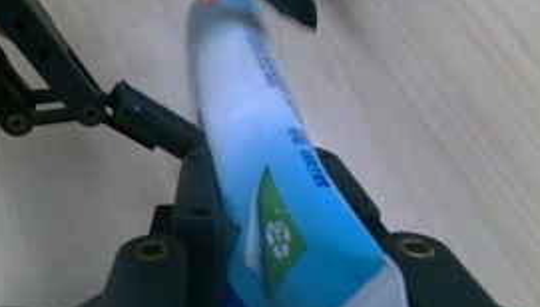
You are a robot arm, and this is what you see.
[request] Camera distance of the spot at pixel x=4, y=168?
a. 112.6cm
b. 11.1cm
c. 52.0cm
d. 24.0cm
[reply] d. 24.0cm
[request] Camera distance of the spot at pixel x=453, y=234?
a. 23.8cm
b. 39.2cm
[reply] a. 23.8cm
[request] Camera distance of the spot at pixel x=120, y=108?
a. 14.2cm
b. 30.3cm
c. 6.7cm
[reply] a. 14.2cm
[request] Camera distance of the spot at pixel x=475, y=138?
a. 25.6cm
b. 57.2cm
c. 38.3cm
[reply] a. 25.6cm
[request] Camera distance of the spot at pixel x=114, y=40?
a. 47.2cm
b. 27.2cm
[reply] b. 27.2cm
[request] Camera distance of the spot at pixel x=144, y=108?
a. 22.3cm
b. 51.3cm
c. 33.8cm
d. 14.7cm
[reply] d. 14.7cm
